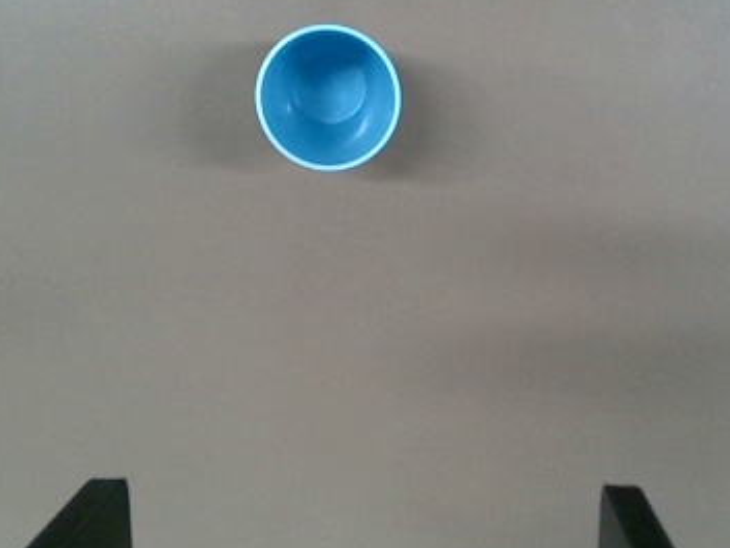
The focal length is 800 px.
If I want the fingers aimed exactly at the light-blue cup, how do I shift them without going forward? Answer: 0.052 metres to the left, 0.097 metres up.
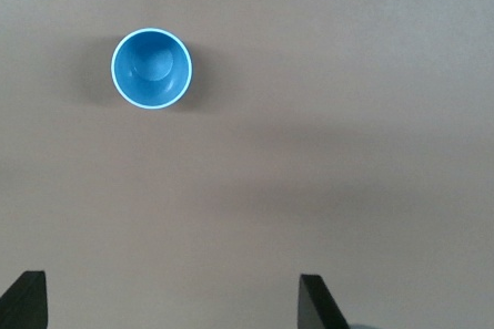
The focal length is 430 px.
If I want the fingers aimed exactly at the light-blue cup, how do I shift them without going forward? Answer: 0.050 metres to the left, 0.094 metres up.
